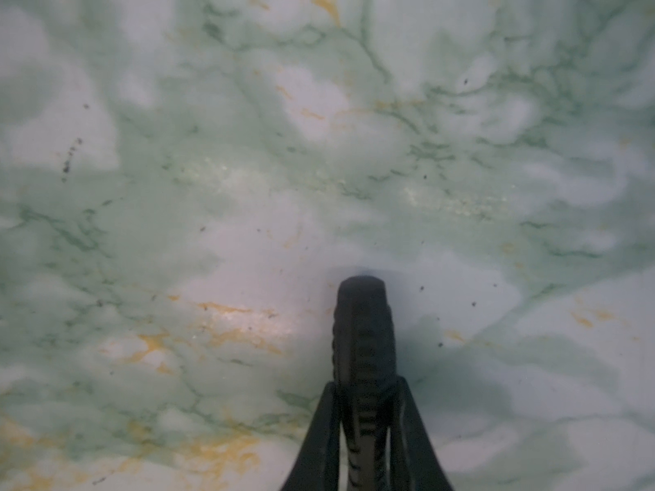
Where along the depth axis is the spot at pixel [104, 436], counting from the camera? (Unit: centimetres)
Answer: 12.0 centimetres
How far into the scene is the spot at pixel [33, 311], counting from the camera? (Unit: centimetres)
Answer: 11.2 centimetres
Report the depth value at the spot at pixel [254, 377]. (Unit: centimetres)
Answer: 10.5 centimetres
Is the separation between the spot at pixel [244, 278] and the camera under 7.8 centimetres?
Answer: no
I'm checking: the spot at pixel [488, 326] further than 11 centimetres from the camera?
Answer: no
